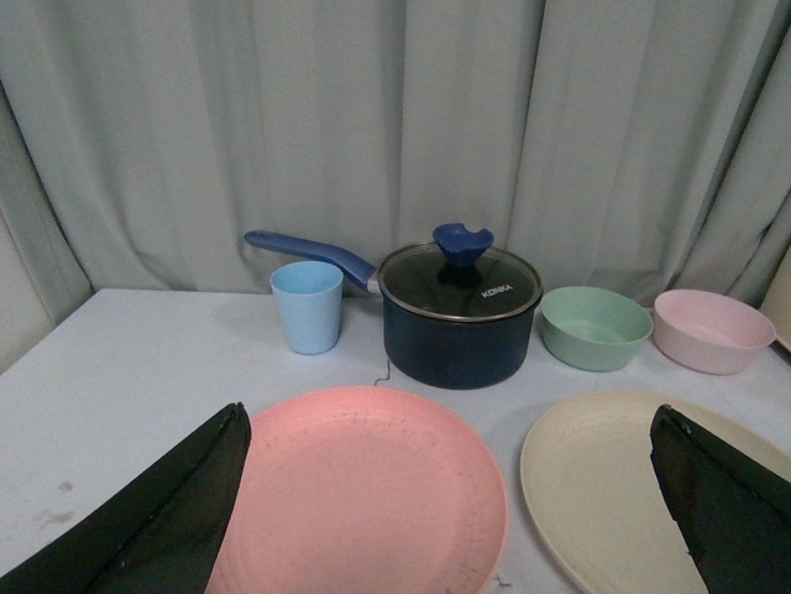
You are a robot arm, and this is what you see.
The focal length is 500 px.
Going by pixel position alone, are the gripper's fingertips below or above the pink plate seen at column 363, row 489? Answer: The gripper's fingertips appear above the pink plate seen at column 363, row 489 in the 2D image.
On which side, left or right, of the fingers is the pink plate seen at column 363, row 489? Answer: For the pink plate seen at column 363, row 489, it's left.
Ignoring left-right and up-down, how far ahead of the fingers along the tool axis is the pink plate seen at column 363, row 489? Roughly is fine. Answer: 0.19m more.
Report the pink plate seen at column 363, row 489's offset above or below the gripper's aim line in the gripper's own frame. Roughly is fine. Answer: Go 0.26m down.
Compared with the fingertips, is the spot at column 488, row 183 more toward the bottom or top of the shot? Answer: The spot at column 488, row 183 is nearer the top of the shot than the fingertips.
